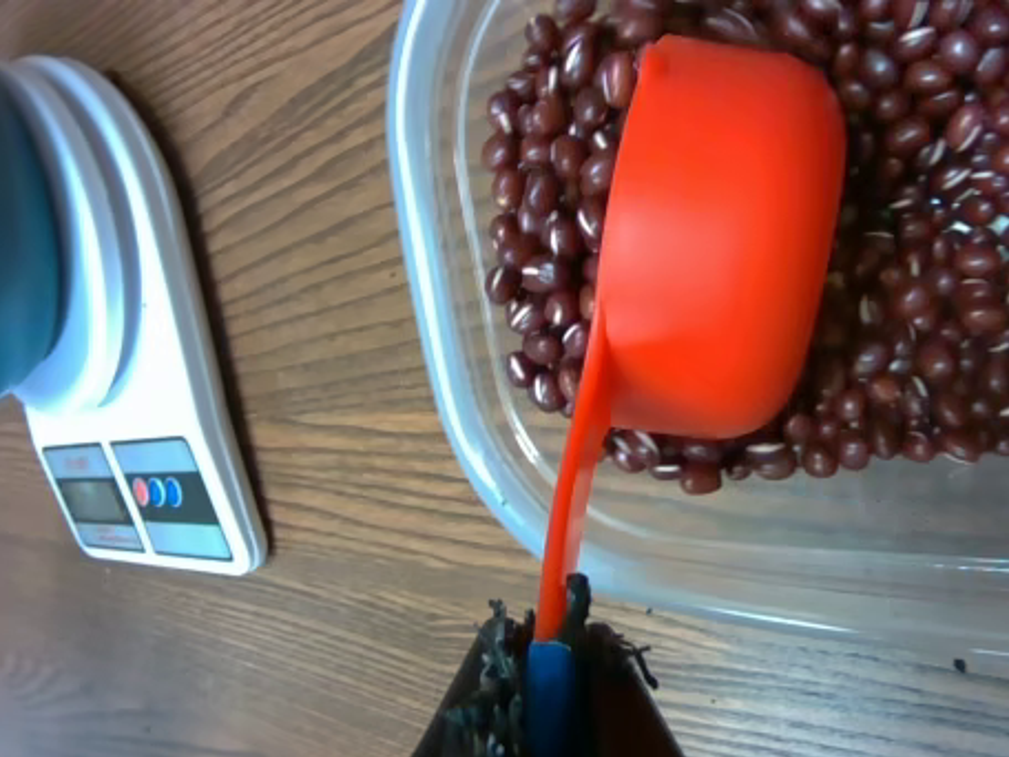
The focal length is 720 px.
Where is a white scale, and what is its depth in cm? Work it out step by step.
Location: (120, 395)
Opposite edges: (36, 57), (166, 565)
Size in pixels = √((166 - 36)² + (565 - 57)²) = 524 px
Actual size ≈ 21.4 cm
Distance from the camera = focal length · actual size / size in pixels = 720 · 21.4 / 524 = 29.4 cm
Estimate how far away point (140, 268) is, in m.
0.268
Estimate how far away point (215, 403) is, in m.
0.280
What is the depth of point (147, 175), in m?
0.264
